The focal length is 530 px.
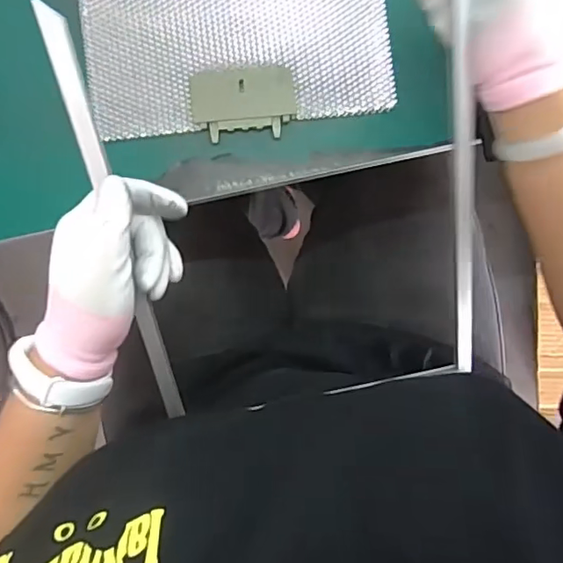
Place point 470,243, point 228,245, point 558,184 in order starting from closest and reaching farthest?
point 558,184
point 470,243
point 228,245

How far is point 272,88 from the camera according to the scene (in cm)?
43.5

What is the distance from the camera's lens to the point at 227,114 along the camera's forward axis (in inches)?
17.19

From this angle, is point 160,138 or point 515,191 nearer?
point 515,191

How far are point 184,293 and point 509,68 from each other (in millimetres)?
378

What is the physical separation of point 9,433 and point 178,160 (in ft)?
0.779

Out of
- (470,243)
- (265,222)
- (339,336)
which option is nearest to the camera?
(470,243)

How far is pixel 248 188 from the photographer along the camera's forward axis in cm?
44.5

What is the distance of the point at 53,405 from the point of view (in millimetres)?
352

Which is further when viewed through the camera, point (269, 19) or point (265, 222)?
point (265, 222)

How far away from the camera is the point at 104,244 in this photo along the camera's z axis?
32.7 centimetres

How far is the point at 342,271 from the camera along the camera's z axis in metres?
0.609

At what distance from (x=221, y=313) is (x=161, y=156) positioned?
0.204m

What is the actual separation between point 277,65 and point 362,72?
7.1 cm

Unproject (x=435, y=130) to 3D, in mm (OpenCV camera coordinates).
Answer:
(126, -124, 428)

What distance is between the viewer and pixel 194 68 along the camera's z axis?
0.438 metres

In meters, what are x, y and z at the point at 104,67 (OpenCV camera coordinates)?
(-0.145, -0.178, 0.430)

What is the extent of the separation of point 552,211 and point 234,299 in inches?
13.57

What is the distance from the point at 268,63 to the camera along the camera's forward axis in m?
0.436

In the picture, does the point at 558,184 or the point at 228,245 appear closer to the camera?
the point at 558,184

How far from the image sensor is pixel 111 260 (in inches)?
12.89

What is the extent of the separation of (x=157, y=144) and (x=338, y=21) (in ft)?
0.605

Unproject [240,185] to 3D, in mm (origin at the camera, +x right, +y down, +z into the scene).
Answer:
(-34, -82, 444)
